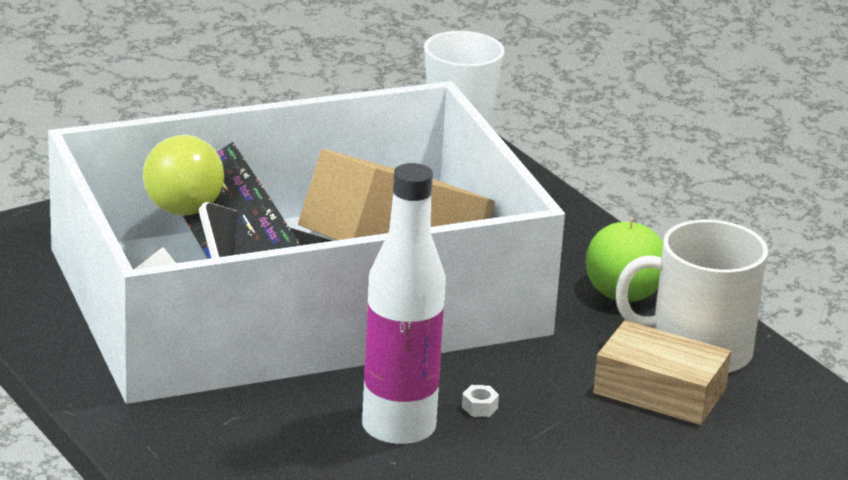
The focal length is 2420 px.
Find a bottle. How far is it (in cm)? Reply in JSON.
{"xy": [405, 318], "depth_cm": 188.5}
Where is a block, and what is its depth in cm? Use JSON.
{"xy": [662, 372], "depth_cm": 198.6}
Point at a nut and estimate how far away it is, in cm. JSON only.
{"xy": [480, 401], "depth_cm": 197.8}
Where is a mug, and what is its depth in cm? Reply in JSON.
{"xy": [705, 286], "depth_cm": 201.6}
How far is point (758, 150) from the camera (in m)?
4.16
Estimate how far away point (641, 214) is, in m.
3.94
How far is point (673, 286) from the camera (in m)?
2.04
